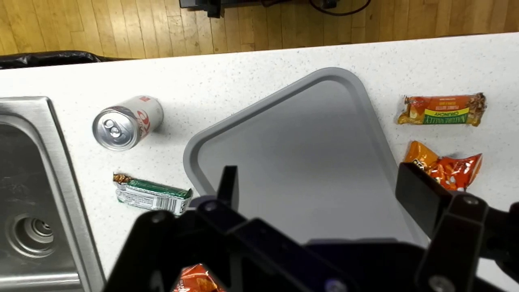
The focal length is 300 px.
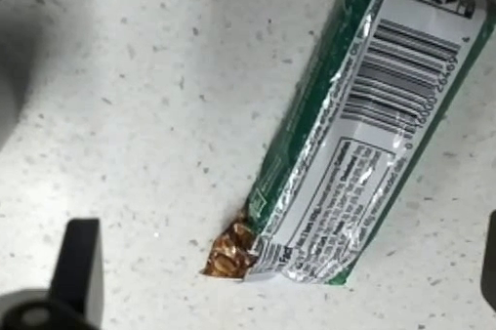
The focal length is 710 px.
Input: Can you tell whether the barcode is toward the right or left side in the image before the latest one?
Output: Left.
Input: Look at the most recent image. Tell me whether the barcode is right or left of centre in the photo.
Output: Right.
